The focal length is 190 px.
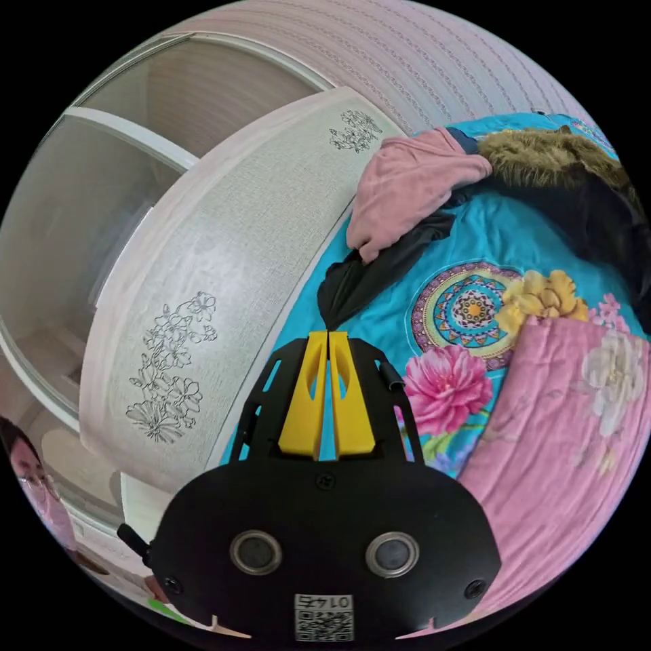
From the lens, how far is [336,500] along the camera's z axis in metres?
0.039

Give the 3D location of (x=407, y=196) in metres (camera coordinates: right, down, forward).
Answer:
(0.167, -0.266, 0.296)

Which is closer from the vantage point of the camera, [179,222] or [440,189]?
[440,189]

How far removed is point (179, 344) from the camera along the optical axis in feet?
1.313

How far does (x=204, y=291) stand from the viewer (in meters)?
0.417

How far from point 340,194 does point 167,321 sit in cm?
65.4

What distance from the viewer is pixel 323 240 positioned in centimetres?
55.1

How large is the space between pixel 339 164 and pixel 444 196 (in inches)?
18.92

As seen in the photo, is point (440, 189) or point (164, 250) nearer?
point (440, 189)

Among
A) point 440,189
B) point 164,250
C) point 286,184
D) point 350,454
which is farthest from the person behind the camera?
point 286,184

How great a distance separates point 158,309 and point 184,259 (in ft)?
0.460

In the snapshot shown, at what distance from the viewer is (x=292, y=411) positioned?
70mm

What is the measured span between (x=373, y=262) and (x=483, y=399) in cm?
31.9

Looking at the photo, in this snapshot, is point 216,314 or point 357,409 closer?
point 357,409

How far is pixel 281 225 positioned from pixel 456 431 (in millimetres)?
591

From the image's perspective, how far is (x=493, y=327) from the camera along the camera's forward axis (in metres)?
0.194

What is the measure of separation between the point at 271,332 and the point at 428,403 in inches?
16.50

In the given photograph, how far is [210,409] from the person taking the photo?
0.453 meters

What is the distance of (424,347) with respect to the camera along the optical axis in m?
0.262

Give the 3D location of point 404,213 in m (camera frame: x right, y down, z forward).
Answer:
(0.159, -0.229, 0.309)

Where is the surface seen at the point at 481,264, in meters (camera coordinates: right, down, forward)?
(0.263, -0.113, 0.239)

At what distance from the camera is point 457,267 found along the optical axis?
0.272 meters

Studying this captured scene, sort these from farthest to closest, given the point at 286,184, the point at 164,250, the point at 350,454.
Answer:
the point at 286,184 > the point at 164,250 > the point at 350,454
